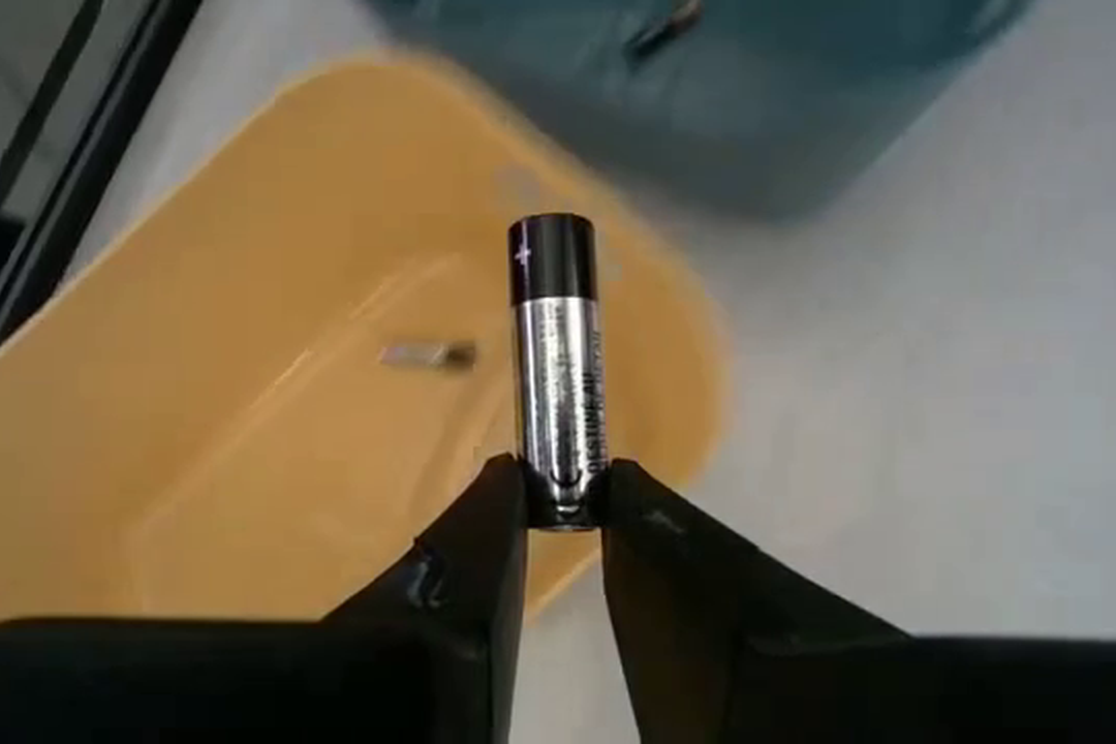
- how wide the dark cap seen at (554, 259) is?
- around 0.5 inches
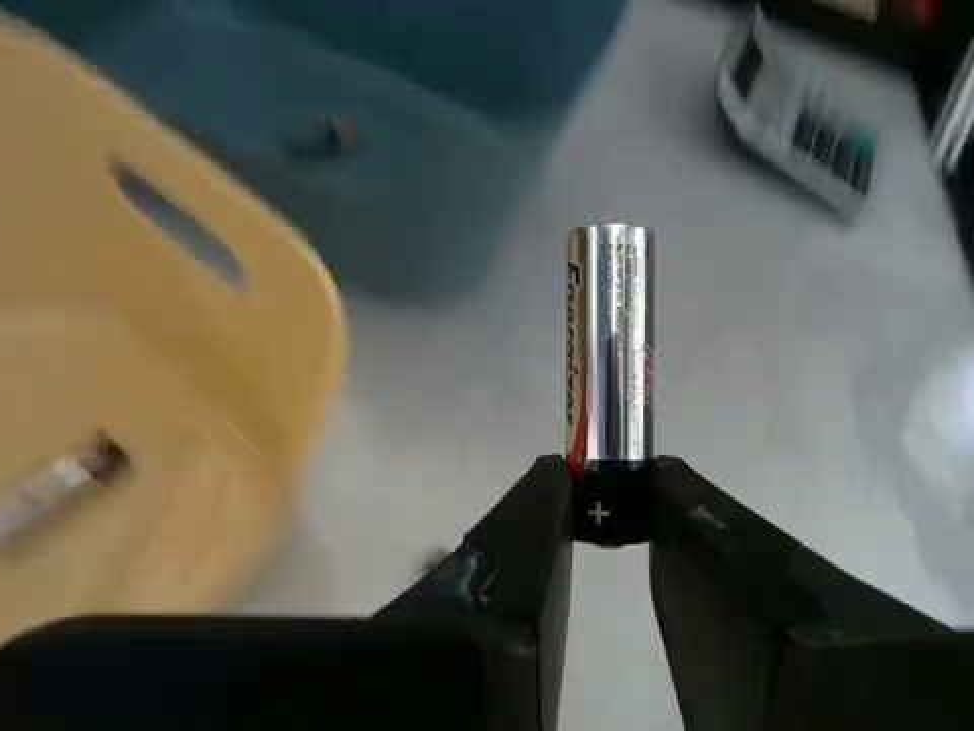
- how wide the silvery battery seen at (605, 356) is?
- around 0.6 inches
